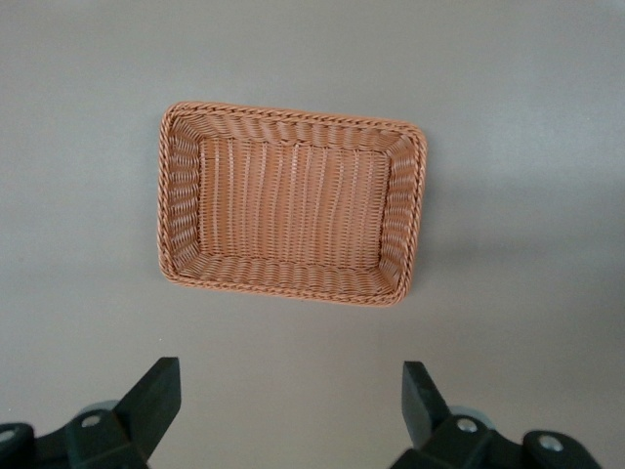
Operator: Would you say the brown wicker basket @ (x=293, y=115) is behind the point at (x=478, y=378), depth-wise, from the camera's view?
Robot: no
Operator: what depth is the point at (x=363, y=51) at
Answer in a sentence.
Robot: I'd estimate 52.4 cm.
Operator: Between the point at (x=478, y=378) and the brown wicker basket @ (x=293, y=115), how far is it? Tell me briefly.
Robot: approx 48.7 cm
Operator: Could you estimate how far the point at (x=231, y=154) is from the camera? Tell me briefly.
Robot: 54.4 cm from the camera.
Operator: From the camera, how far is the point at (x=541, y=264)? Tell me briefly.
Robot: 56.4 cm from the camera.
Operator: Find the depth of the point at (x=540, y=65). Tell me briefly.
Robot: Roughly 52.1 cm.
